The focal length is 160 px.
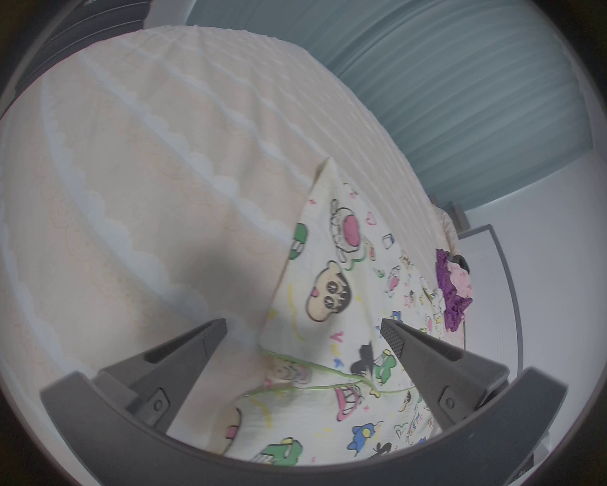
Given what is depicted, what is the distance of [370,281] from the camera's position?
0.190 meters

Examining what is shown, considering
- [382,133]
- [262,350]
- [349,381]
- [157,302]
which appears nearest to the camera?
[157,302]

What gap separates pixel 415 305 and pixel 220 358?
0.332 metres

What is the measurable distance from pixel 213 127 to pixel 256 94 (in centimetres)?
11.8

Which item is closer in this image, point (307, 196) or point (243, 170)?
point (243, 170)

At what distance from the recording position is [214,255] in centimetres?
9.8

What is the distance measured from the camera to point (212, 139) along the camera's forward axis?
120mm

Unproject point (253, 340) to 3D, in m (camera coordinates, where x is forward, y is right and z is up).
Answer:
(0.094, -0.032, -0.063)

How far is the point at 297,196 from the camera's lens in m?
0.160

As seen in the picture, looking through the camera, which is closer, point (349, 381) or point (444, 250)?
point (349, 381)

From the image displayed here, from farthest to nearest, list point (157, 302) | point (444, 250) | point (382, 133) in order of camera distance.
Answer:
point (444, 250) → point (382, 133) → point (157, 302)

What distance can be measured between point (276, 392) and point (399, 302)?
222mm

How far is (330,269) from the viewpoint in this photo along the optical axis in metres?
0.151

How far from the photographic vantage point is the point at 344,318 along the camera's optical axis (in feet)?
0.460

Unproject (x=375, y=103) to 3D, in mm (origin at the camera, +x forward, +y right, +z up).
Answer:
(924, 535, 1026)

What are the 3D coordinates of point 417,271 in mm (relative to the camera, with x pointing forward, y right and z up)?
(321, 258, -64)

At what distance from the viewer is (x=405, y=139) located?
3.424 ft

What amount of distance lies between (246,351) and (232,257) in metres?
0.062

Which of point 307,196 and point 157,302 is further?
point 307,196

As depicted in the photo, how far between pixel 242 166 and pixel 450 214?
1.969 m

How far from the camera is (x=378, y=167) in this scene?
1.252 ft

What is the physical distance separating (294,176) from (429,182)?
1.666m

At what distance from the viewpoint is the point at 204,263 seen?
0.304 ft
